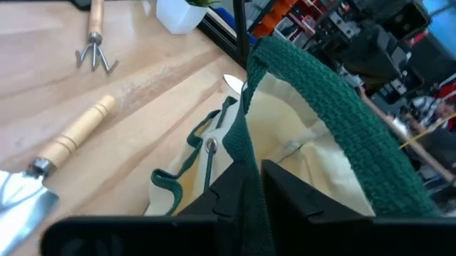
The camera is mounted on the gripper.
Can you tell how far the pale wooden handle at pixel [55, 153] is from the camera?
Answer:
Roughly 17.9 cm
Can you tell how far the wooden-handled trowel at pixel [29, 200] is from the camera?
Answer:
Roughly 16.0 cm
Left of the end effector or right of it, where's the wooden-handled trowel at pixel [29, 200]?
Answer:
Left
Checking alignment with the pale wooden handle at pixel [55, 153]: does the arm go left or right?
Answer:
Left
